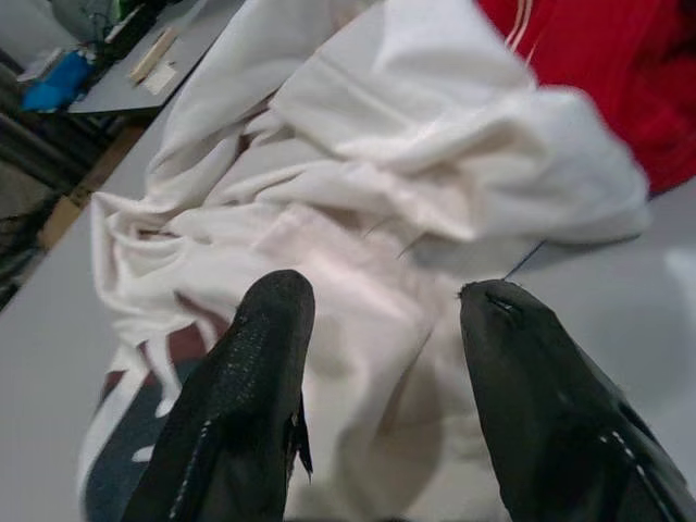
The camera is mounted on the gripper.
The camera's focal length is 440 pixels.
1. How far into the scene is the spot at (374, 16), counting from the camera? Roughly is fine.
16 centimeters
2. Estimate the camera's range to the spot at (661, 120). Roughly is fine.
14 centimeters
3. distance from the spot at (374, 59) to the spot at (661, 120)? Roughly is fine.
10 centimeters
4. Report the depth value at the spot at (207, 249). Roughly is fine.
22 centimeters
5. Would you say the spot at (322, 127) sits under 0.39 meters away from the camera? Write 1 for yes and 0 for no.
1
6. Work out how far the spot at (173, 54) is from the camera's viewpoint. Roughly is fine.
79 centimeters
